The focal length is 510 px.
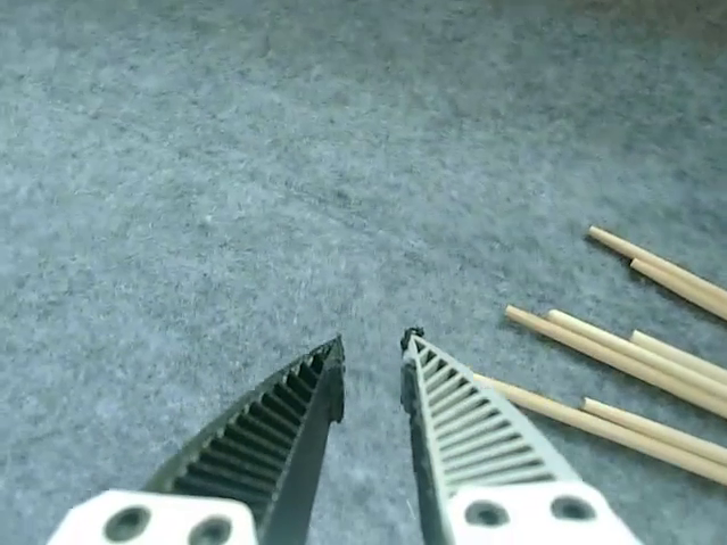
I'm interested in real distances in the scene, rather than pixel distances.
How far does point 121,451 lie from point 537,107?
9.46 inches

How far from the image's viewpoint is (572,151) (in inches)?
9.67

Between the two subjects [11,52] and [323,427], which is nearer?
[323,427]

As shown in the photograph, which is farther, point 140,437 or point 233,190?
point 233,190

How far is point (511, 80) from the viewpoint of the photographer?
27.5 cm

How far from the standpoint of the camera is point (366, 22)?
30.4 cm

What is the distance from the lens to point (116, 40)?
0.972ft

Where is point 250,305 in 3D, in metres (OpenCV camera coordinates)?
(-0.044, 0.013, 0.202)

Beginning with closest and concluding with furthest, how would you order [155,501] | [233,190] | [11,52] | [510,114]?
[155,501]
[233,190]
[510,114]
[11,52]

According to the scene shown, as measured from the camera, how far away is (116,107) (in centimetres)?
26.6

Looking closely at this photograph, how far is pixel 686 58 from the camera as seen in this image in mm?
282

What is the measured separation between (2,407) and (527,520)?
0.186 metres

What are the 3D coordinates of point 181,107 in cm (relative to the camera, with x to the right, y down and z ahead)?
(-9.4, -8.5, 26.5)

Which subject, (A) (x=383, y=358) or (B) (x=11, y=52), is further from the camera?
(B) (x=11, y=52)

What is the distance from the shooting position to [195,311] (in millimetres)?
201

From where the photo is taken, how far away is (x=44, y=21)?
30.8 cm

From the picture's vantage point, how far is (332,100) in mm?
267

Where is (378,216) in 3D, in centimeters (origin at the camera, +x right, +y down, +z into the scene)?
(0.7, -2.5, 22.5)

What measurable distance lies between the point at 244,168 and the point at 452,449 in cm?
18.5

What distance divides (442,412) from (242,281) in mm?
126

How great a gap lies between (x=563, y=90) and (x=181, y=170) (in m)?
0.198

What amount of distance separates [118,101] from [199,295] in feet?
0.432

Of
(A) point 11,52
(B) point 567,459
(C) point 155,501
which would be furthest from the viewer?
(A) point 11,52
